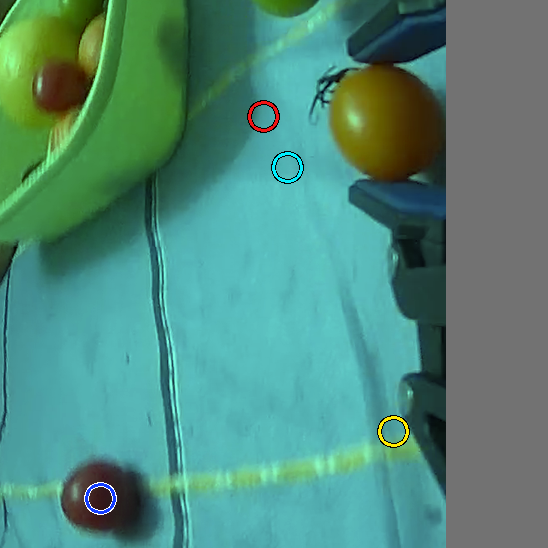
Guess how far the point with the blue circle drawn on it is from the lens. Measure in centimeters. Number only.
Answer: 21.5
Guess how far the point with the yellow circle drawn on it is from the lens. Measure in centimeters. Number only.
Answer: 15.5
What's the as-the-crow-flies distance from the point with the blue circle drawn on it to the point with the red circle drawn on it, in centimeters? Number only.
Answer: 15.4
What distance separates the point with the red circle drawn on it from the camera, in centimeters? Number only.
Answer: 22.4
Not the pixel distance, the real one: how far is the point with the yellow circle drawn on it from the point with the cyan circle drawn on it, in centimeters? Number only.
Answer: 9.7
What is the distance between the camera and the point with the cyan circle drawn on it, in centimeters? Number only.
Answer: 20.8
